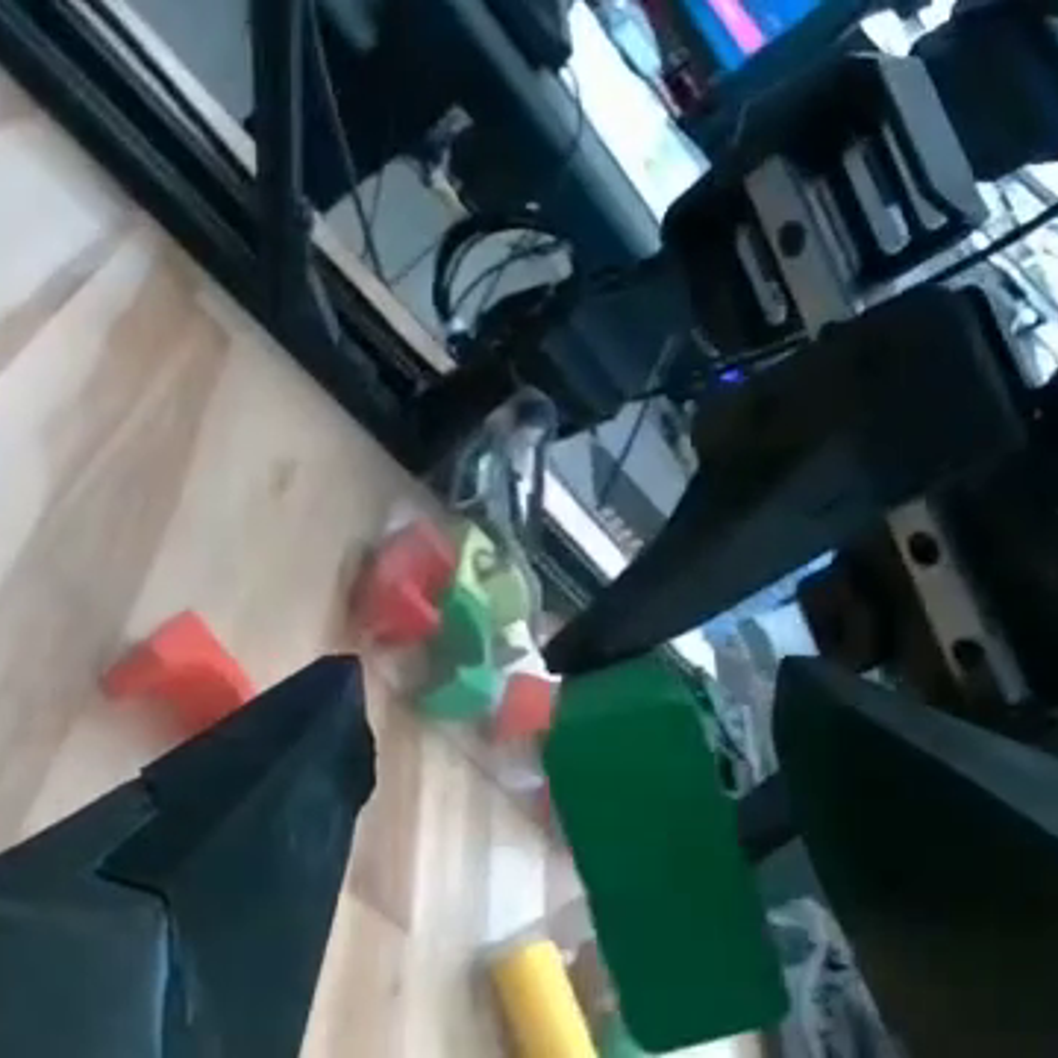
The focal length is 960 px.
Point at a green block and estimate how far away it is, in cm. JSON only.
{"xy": [639, 797], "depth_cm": 8.6}
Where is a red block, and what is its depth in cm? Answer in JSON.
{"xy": [180, 671], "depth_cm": 34.4}
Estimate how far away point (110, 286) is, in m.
0.452
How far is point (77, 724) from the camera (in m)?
0.323
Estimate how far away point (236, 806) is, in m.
0.071
